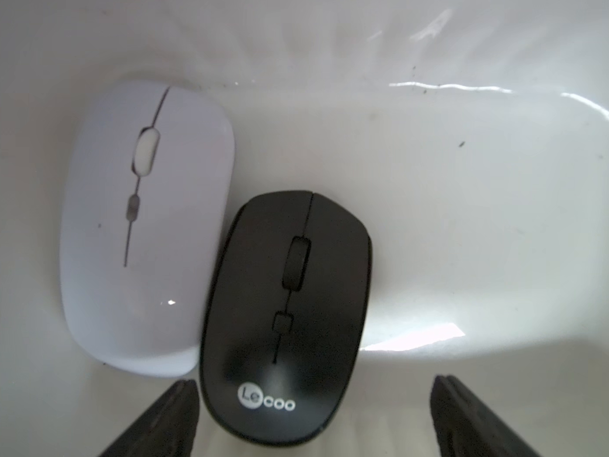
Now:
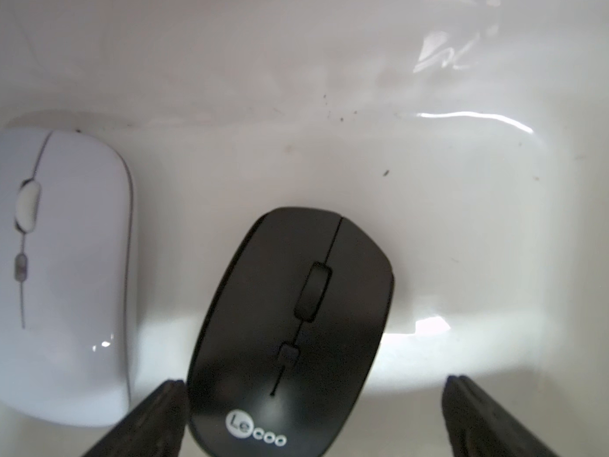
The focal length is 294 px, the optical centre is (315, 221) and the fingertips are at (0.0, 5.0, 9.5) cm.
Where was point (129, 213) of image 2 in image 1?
[232, 171]
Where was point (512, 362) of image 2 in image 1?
[565, 333]
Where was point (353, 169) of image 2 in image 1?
[431, 139]
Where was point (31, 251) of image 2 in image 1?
[143, 193]
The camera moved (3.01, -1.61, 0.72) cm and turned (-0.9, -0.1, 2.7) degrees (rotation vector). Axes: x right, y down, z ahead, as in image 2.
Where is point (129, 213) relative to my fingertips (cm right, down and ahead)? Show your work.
Match in image 1: (232, 171)
Lens distortion: small
Corrected for the turn = (232, 171) rotated by (0.9, 0.1, -2.7) degrees = (230, 170)
Disparity in x = 230 - 129 = 101 px
Pixels from centre = 230 - 315 = -85 px
Depth = (focal length · move right - pixels from centre · move ahead) / disparity = (294 · 3.01 - (-85) · 0.72) / 101 = (884.94 - (-61.2)) / 101 = 946.14 / 101 = 9.4 cm
Right of the camera = (x - centre x) · depth / focal length = (129 - 315) · 9.4 / 294 = -5.9 cm
Down from the camera = (y - centre y) · depth / focal length = (213 - 221) · 9.4 / 294 = -0.3 cm
Offset = (right, down, depth) - fingertips = (-5.9, -0.3, 9.4) - (0.0, 5.0, 9.5) = (-5.9, -5.3, -0.1) cm
Between the fingers? no
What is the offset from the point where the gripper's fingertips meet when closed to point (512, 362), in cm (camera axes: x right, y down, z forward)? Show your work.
Match in image 1: (565, 333)
Lens distortion: small
Corrected for the turn = (565, 333) rotated by (0.9, 0.1, -2.7) degrees = (569, 316)
Disparity in x = 569 - 512 = 57 px
Pixels from centre = 569 - 315 = 254 px
Depth = (focal length · move right - pixels from centre · move ahead) / disparity = (294 · 3.01 - 254 · 0.72) / 57 = (884.94 - 182.88) / 57 = 702.06 / 57 = 12.3 cm
Right of the camera ≈ 8.3 cm
Down from the camera ≈ 5.6 cm
Offset = (right, down, depth) - fingertips = (8.3, 5.6, 12.3) - (0.0, 5.0, 9.5) = (8.3, 0.6, 2.8) cm
Between the fingers? no
